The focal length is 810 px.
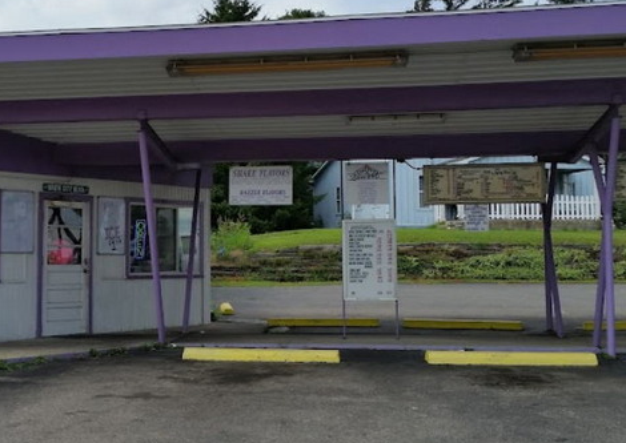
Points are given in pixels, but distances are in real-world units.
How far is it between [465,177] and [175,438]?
6876 millimetres

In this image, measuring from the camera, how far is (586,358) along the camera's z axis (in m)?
9.37

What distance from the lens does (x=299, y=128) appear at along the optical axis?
11.6m

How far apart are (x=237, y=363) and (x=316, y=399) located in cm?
229

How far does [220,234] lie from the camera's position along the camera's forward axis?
29.6 metres

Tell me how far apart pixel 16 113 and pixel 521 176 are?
698 centimetres

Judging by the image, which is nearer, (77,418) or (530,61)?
(77,418)

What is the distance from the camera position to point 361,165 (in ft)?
38.2

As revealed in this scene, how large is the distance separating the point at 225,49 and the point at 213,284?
17.7m

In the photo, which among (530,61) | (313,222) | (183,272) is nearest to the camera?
(530,61)

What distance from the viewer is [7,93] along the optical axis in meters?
9.93

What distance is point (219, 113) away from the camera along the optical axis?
393 inches

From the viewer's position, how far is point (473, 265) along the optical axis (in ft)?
86.5

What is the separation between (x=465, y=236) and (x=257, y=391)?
21.3 meters

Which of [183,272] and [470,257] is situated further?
[470,257]

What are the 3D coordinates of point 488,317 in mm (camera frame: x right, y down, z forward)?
(3363, 1839, 15723)

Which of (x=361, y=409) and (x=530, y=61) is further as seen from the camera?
(x=530, y=61)

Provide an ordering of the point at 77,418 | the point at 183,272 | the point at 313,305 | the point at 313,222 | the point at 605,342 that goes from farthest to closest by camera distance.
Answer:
the point at 313,222
the point at 313,305
the point at 183,272
the point at 605,342
the point at 77,418

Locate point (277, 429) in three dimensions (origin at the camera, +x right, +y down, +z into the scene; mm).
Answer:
(-279, 1627, 6376)

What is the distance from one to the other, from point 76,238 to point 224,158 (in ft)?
8.78

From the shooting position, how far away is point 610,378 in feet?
27.8

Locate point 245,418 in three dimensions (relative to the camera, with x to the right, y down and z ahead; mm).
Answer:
(-559, 1631, 6722)

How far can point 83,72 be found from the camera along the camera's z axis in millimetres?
9116
